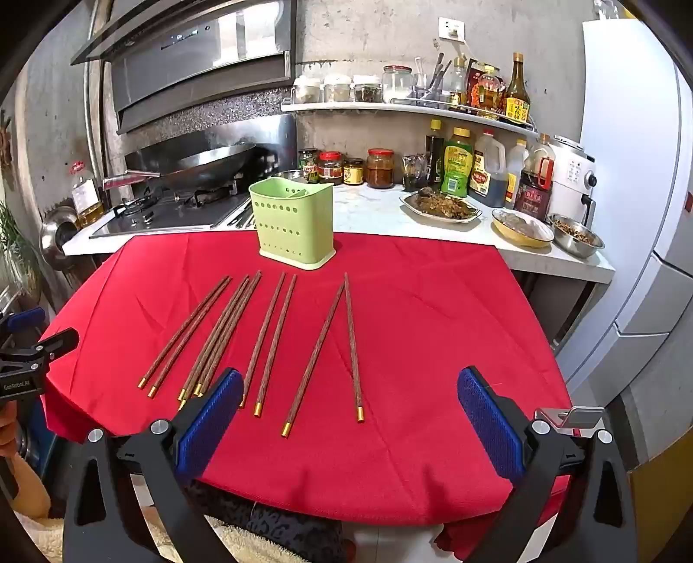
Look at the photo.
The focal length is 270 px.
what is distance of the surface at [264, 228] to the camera ~45.5 centimetres
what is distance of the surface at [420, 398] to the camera ~27.3 centimetres
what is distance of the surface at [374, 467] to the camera ~21.4 centimetres
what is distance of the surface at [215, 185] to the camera ~69.8 centimetres
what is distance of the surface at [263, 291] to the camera ~41.3 centimetres
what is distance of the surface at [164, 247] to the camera ~54.0 centimetres
